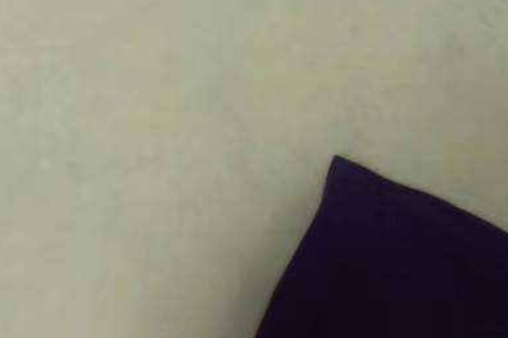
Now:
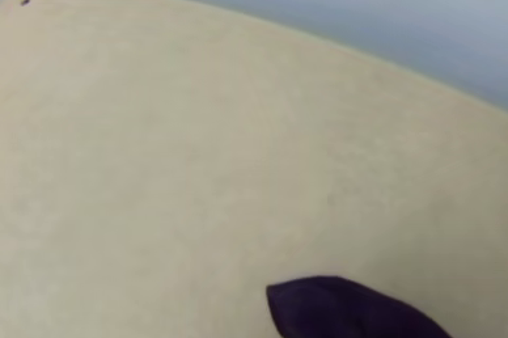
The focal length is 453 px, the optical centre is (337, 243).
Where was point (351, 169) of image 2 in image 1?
[372, 7]
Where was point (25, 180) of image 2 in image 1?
[42, 4]
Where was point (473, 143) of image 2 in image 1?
[482, 5]
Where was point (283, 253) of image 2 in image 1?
[306, 70]
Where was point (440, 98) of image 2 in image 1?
out of view
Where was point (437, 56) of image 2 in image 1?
out of view
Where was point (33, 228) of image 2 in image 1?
[48, 46]
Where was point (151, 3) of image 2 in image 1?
out of view
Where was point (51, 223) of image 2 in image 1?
[69, 40]
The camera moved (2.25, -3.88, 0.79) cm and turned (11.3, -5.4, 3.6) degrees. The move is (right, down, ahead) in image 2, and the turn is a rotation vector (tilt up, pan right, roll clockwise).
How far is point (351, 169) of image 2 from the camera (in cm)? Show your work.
Same point in image 1: (372, 7)
Lens distortion: too large to triangulate
Estimated depth ~ 19.5 cm
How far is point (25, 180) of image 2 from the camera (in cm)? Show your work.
Same point in image 1: (42, 4)
Lens distortion: too large to triangulate
Estimated depth ~ 17.7 cm
